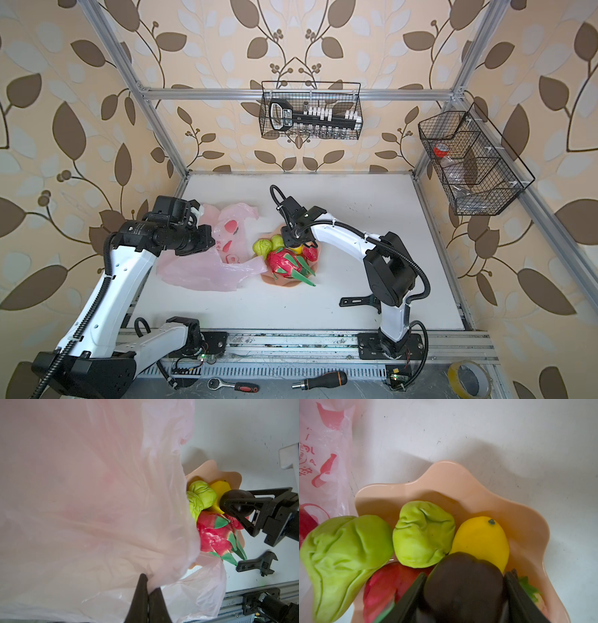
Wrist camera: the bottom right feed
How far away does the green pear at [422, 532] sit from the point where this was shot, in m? Roughly 0.116 m from the viewpoint.
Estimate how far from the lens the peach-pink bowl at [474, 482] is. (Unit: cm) 12.5 cm, roughly.
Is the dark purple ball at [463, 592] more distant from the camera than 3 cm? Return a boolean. true
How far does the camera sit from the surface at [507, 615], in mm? It's 70 mm away.
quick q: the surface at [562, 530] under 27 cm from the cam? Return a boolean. true
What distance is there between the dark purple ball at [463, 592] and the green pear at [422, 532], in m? Approximately 0.060 m.
